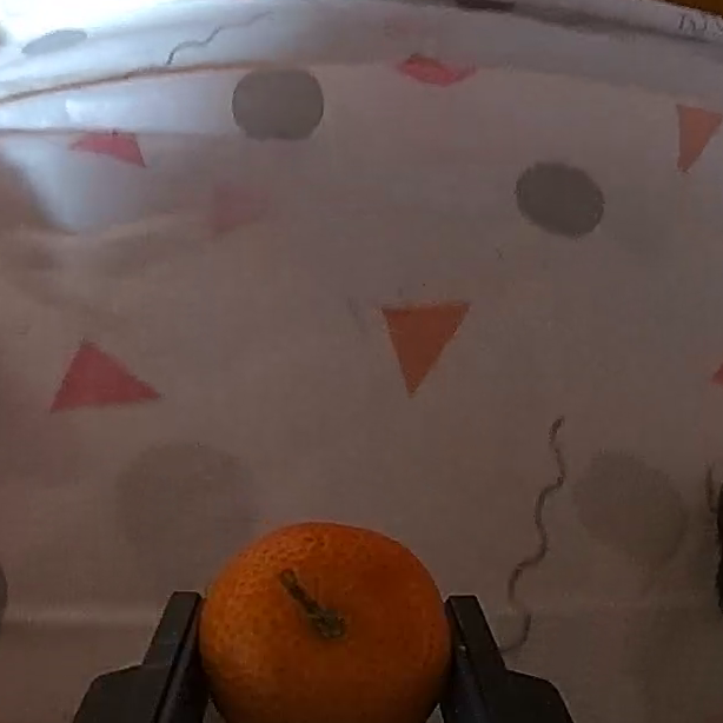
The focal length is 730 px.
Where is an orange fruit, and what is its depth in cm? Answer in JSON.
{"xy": [323, 639], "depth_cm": 9.7}
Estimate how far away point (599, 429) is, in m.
0.177
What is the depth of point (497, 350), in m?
0.190
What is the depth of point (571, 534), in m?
0.157
